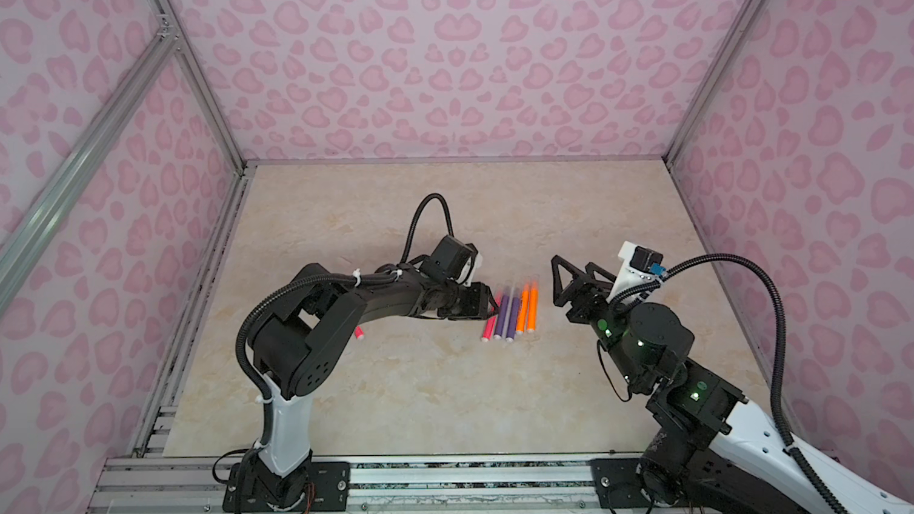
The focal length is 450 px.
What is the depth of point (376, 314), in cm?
62.1
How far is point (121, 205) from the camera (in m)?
0.828
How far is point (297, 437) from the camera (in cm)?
62.0
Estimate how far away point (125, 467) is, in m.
0.784
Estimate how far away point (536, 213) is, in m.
1.122
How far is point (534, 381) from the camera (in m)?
0.864
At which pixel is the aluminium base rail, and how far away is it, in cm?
(369, 487), 76.0 cm
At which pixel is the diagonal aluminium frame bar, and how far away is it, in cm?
(156, 56), 87.1 cm
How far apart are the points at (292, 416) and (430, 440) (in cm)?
32.8
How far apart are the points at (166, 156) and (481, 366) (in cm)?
78.4
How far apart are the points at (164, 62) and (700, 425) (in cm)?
105.7
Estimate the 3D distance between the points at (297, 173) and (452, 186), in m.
0.418
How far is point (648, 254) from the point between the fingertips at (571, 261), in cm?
14.3
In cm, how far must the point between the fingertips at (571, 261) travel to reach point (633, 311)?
18.7
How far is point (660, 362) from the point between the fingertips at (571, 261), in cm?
22.0
